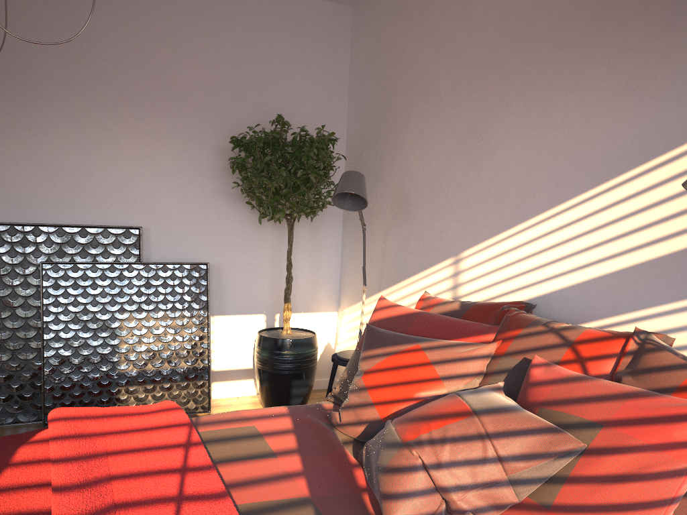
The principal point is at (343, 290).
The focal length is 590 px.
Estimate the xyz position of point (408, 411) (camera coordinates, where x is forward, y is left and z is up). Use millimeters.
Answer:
(2247, -247, -459)

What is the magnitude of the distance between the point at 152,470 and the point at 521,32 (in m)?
2.47

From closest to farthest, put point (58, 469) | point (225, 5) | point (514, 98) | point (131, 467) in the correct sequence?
point (58, 469) → point (131, 467) → point (514, 98) → point (225, 5)

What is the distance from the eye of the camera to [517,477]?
65.0 inches

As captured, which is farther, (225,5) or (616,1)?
(225,5)

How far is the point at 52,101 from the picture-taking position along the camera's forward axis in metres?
3.66

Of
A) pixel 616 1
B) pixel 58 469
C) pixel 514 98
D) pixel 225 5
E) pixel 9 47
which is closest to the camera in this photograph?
pixel 58 469

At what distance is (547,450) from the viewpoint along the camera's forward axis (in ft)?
5.32

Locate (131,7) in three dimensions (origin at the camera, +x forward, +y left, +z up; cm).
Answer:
(378, 135, 180)

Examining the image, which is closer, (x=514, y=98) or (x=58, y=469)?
(x=58, y=469)

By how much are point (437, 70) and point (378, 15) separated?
3.00 feet

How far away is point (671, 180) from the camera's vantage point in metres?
2.12

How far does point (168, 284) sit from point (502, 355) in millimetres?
2397

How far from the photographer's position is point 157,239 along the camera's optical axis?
403 cm

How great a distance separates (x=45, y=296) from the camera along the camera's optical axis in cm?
362

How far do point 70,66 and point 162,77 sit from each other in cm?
55

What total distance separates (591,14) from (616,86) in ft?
1.15

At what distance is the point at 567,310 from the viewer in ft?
8.44

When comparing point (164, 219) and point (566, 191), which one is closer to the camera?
point (566, 191)

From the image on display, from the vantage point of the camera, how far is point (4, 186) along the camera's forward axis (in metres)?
3.61

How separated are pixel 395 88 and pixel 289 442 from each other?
101 inches

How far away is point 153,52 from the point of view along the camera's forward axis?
3.87 meters

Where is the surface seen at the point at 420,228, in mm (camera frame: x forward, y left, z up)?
(3613, -467, 376)
